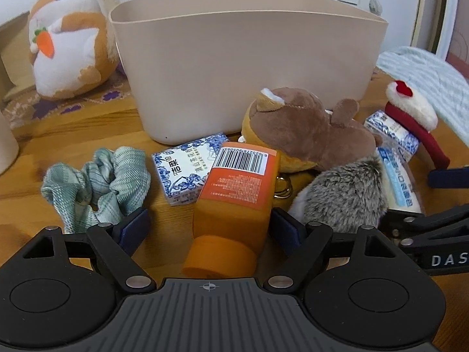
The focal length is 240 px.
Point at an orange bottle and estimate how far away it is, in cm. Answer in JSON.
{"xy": [232, 208], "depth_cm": 11.2}
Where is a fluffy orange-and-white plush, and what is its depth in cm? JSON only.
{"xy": [73, 49], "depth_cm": 24.8}
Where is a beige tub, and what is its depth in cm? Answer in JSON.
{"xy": [198, 53], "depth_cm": 15.3}
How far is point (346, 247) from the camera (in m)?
0.083
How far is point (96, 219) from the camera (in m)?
0.138
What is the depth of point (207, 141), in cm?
19.9
